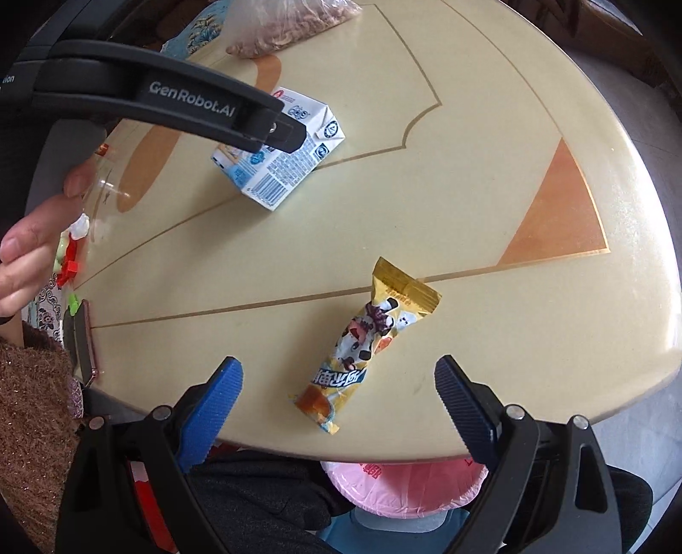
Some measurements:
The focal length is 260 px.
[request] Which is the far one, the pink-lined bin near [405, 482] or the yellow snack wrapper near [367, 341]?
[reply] pink-lined bin
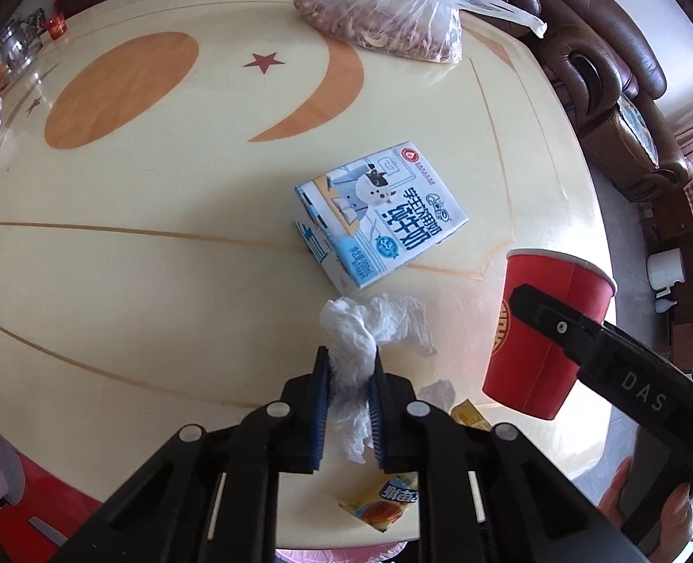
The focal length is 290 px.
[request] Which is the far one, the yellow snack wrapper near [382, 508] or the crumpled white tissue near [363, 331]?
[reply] yellow snack wrapper
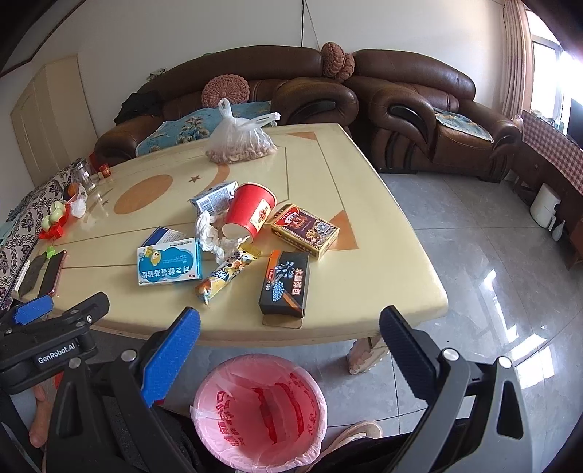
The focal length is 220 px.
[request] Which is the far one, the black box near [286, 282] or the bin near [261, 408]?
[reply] bin
